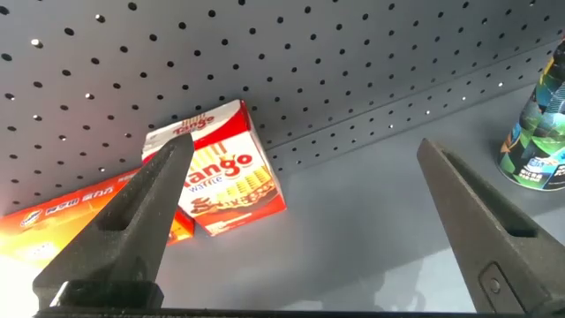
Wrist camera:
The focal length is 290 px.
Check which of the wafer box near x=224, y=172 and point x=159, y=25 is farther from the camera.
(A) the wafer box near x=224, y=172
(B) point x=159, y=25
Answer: (A)
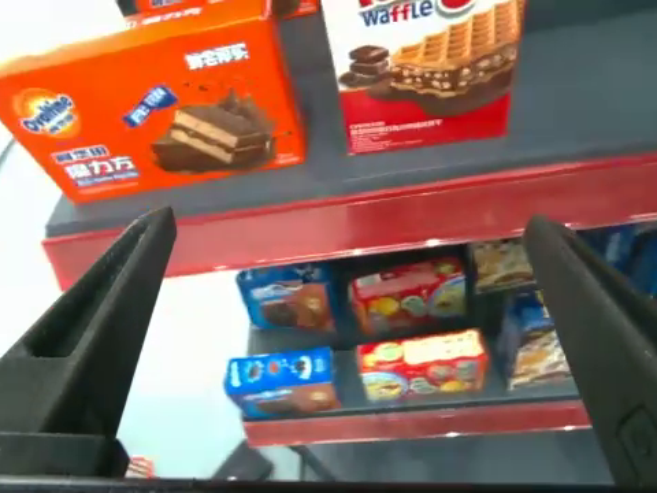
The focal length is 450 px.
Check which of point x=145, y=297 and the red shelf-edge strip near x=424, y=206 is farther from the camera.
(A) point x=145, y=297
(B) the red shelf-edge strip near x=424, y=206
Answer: (B)
